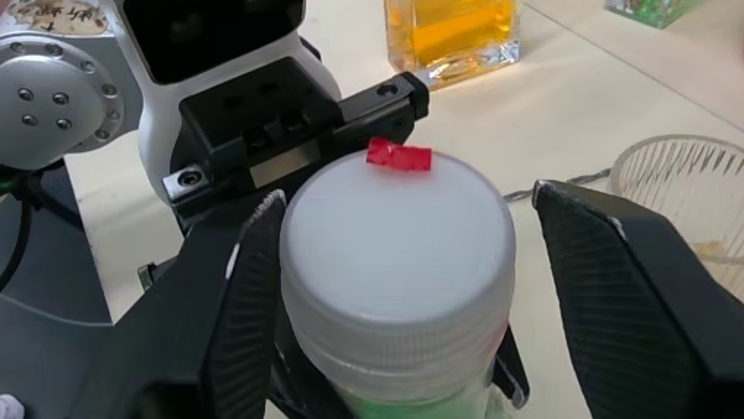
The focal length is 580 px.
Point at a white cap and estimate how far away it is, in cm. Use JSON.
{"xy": [400, 260], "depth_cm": 9.6}
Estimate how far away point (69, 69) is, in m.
0.213
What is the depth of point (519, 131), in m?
0.394
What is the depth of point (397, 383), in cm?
9.8
